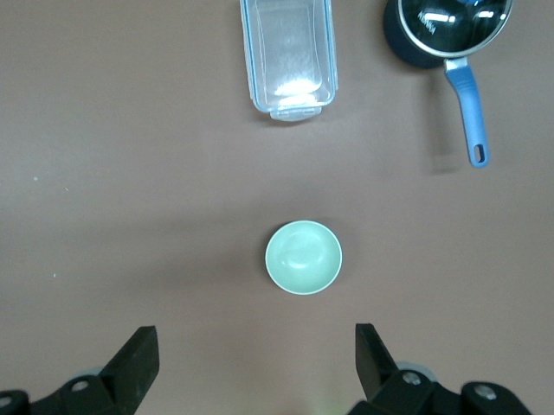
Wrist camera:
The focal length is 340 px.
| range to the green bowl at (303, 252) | 63.0cm |
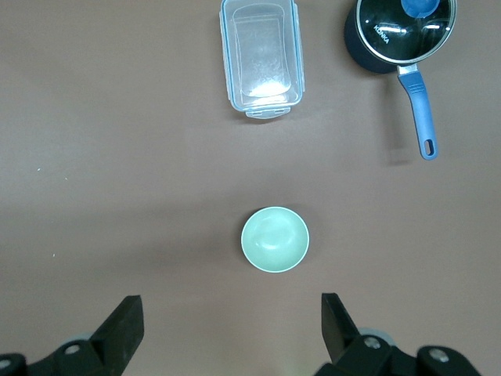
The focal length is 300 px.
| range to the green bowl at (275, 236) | 64.2cm |
